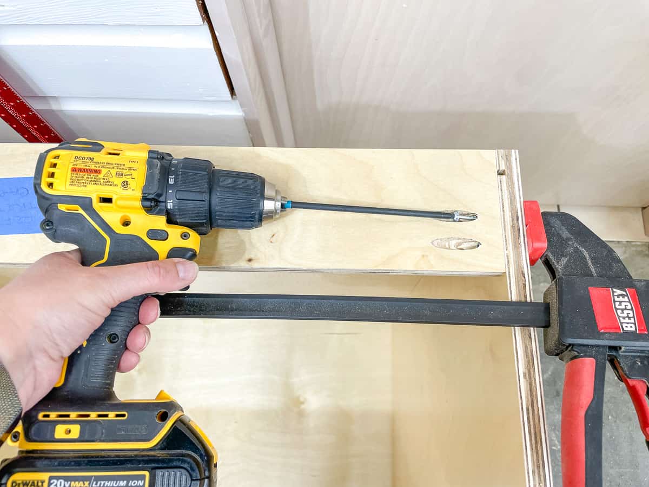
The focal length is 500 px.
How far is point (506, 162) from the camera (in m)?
0.36
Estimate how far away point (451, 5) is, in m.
0.34
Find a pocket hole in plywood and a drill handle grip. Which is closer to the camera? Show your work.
Pocket hole in plywood: pixel (455, 243), depth ≈ 35.0 cm
Drill handle grip: pixel (98, 357), depth ≈ 30.6 cm
Compare the depths: 30.6 < 35.0
Answer: drill handle grip
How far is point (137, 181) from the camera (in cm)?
31.1
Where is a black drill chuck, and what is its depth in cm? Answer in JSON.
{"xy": [207, 195], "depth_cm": 31.8}
